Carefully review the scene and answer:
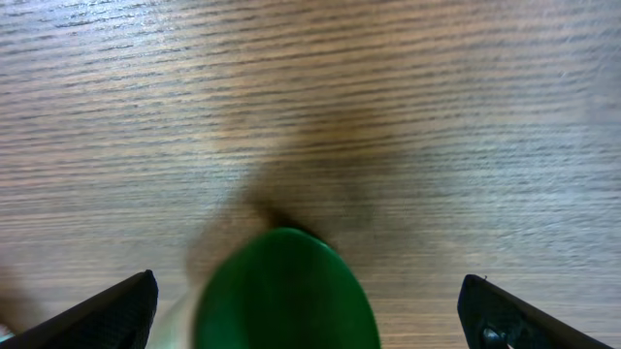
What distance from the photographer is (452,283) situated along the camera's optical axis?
147mm

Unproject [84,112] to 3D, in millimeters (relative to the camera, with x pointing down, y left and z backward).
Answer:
(-21, 77, -109)

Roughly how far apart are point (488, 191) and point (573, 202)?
0.033m

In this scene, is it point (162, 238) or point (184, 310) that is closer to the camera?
point (162, 238)

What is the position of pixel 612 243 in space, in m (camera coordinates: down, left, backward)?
(0.028, -0.124, -0.127)

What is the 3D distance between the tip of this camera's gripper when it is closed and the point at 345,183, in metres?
0.042

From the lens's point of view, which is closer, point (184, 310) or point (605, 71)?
point (605, 71)

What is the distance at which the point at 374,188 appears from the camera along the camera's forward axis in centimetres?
11.9

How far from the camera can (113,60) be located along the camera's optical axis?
9.7cm

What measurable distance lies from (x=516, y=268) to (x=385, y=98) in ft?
0.336

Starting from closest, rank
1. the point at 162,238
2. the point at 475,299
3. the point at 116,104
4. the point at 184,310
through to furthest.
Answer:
the point at 475,299 < the point at 116,104 < the point at 162,238 < the point at 184,310

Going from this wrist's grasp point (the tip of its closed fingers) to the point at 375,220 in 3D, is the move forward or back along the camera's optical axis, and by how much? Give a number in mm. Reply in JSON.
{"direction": "forward", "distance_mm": 33}

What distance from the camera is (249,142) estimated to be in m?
0.111

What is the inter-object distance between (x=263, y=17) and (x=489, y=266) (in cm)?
13.6

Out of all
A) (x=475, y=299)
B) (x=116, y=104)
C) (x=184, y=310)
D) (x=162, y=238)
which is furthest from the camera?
(x=184, y=310)

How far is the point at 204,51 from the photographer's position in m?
0.094

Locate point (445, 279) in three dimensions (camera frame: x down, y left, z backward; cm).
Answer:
(4.9, -6.4, -14.5)

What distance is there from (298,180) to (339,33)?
5.3 cm

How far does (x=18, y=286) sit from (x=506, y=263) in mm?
250

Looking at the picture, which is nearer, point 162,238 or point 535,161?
point 535,161

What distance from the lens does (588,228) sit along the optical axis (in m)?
0.123

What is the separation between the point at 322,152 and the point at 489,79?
56mm

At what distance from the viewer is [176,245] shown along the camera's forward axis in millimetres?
144

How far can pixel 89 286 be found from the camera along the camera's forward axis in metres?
0.167

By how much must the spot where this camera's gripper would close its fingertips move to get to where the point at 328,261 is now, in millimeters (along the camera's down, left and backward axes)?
(1, -9, -34)

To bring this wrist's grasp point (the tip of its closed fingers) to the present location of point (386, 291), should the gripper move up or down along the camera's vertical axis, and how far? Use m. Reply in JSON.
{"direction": "down", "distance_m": 0.022}

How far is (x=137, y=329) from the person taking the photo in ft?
0.278
